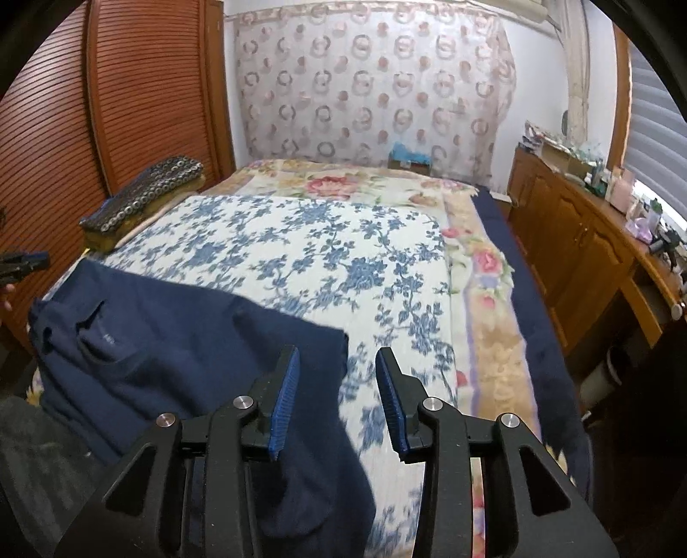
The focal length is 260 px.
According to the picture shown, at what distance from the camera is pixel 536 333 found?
0.546m

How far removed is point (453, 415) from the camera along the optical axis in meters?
0.070

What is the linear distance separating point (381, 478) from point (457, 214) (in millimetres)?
1105

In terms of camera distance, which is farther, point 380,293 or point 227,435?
point 380,293

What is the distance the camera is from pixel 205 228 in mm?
409

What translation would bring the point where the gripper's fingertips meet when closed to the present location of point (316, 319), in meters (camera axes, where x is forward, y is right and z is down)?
(0.134, -0.021, -0.003)

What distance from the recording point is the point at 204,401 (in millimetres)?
141

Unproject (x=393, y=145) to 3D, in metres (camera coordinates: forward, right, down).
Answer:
(1.881, 0.456, -1.116)

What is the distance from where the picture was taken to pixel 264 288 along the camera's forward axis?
0.297 meters

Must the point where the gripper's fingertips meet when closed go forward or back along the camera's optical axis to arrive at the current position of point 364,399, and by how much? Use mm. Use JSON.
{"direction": "forward", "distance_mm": 69}

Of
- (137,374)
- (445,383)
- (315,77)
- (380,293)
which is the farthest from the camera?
(315,77)

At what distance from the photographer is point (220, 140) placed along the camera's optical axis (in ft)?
4.359

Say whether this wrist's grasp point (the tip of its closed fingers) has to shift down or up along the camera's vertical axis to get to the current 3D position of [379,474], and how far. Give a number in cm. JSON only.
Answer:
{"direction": "down", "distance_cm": 9.7}

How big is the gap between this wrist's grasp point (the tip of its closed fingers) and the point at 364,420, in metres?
0.089

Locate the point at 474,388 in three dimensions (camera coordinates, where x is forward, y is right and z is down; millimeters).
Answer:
(452, 277, 206)

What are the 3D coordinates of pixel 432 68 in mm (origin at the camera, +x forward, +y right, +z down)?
(1371, 711, -1605)

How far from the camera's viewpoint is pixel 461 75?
132.8cm

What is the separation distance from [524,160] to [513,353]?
176.2 cm

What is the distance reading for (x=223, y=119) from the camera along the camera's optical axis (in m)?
1.884

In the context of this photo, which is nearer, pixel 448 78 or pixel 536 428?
pixel 536 428

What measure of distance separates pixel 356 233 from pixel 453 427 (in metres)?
0.340

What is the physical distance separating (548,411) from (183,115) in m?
1.736

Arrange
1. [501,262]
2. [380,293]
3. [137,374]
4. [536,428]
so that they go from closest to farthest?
1. [137,374]
2. [380,293]
3. [536,428]
4. [501,262]

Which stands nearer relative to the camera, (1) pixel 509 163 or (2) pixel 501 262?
(2) pixel 501 262

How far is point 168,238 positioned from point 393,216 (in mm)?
391

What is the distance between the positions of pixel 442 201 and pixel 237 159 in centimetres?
201.1

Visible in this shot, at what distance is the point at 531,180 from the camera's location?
1377mm
